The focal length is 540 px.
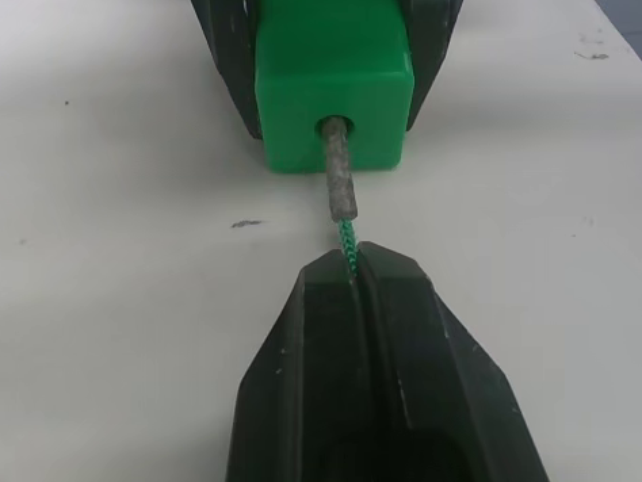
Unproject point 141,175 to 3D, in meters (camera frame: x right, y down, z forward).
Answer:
(-0.040, -0.014, 0.116)

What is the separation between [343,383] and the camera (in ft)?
0.206

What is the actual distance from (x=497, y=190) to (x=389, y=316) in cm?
5.6

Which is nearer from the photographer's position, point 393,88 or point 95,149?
point 393,88

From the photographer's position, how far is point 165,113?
124 millimetres

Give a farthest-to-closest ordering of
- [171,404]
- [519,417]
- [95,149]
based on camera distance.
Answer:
[95,149] → [171,404] → [519,417]

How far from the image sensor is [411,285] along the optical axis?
76 millimetres

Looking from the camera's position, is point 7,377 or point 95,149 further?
point 95,149

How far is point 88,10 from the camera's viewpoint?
14.4cm

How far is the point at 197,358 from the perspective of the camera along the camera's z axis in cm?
9.6

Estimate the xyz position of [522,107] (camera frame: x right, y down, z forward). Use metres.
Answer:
(0.047, -0.031, 0.126)

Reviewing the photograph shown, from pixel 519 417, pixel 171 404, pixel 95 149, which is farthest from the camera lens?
pixel 95 149

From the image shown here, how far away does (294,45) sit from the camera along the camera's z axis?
0.095 metres

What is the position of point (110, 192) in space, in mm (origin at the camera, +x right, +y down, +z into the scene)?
(-46, -10, 114)

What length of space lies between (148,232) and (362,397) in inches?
2.57

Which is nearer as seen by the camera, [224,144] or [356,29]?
[356,29]

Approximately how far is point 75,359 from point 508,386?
0.074 m

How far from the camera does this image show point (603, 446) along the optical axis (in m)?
0.090

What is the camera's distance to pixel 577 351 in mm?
97

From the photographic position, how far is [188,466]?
88 mm

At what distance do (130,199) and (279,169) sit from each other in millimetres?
33

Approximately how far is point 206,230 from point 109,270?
2.1 cm

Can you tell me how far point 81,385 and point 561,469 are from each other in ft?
0.268
